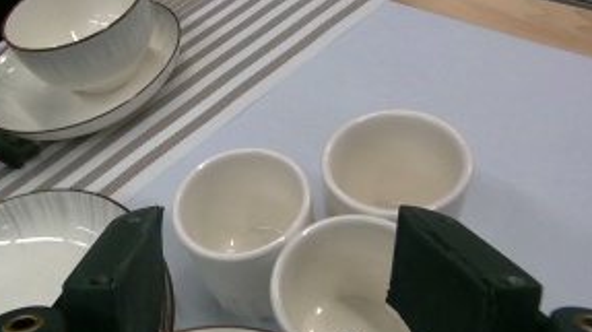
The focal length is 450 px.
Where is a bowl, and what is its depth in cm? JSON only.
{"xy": [77, 27], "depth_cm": 38.9}
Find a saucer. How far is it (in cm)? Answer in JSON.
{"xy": [31, 110], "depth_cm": 38.2}
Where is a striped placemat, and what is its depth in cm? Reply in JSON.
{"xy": [262, 15], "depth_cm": 41.2}
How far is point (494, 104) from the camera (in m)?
0.294
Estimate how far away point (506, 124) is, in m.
0.282
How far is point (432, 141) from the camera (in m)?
0.208
